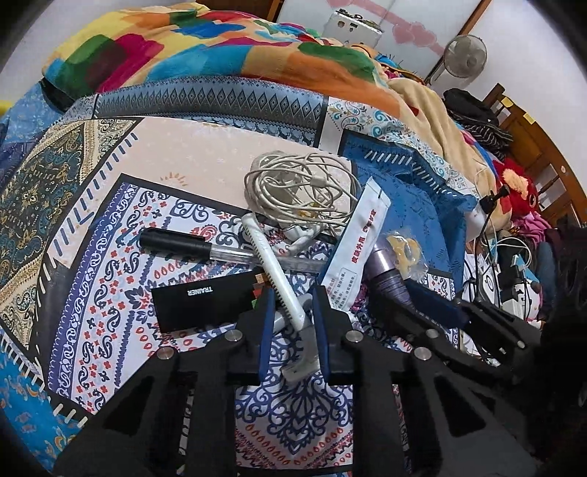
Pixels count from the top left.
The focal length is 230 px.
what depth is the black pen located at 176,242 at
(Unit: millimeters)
That's 119 millimeters.

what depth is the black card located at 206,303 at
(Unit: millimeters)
That's 108 millimeters.

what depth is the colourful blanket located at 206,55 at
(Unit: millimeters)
That's 215 millimeters.

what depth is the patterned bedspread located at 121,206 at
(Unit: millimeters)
That's 120 millimeters.

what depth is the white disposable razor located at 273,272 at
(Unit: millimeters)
That's 119 millimeters.

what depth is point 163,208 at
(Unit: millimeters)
That's 130 millimeters.

